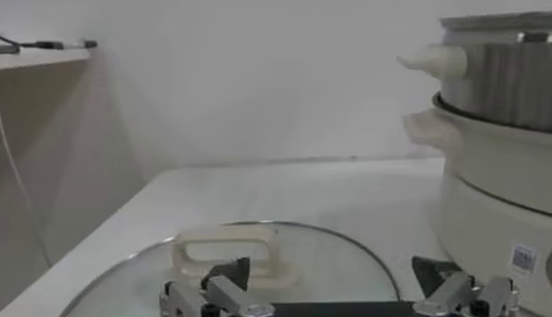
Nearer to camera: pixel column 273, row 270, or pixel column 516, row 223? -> pixel column 516, row 223
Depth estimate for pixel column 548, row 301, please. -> 10.6 inches
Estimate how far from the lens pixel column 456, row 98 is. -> 12.6 inches
